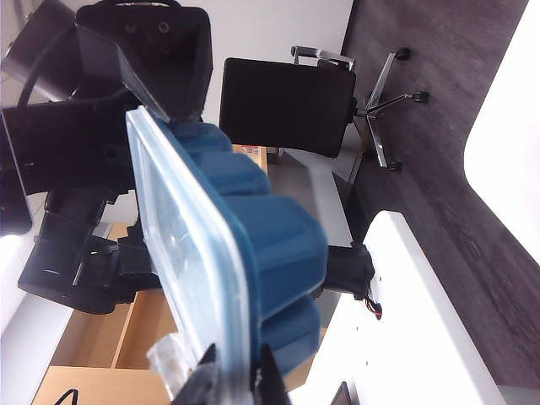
[request] If I'm looking through this camera, how far away is the spot at (388, 66)?
1) 3.5 metres
2) 0.8 metres
3) 2.1 metres
4) 1.3 metres
[reply] 3)
[request] How far does the spot at (388, 66) sit from the spot at (337, 343)?
1) 1.9 metres
2) 4.0 metres
3) 5.8 metres
4) 2.7 metres
[reply] 1)
[request] Using depth, how far is the spot at (440, 110) from the spot at (250, 266)?
1) 1.8 metres
2) 0.9 metres
3) 0.4 metres
4) 0.2 metres
[reply] 1)
[request] what depth is the spot at (337, 343) at
1) 0.6 metres
2) 0.4 metres
[reply] 1)
